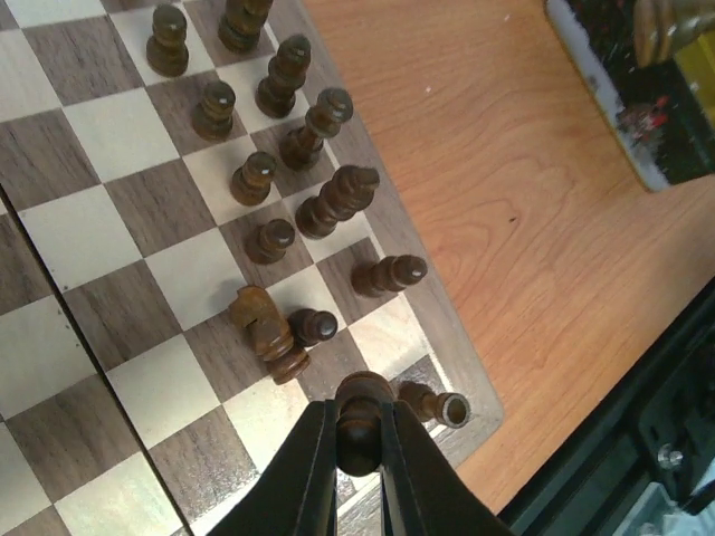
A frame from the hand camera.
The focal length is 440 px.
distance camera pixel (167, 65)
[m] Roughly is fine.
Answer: It's about 0.17 meters away.
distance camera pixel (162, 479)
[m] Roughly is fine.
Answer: It's about 0.15 meters away.
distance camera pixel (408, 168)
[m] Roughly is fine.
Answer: It's about 0.25 meters away.
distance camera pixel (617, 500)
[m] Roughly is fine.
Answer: It's about 0.27 meters away.
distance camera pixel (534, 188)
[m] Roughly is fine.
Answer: It's about 0.28 meters away.
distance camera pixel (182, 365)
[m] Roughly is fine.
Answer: It's about 0.16 meters away.
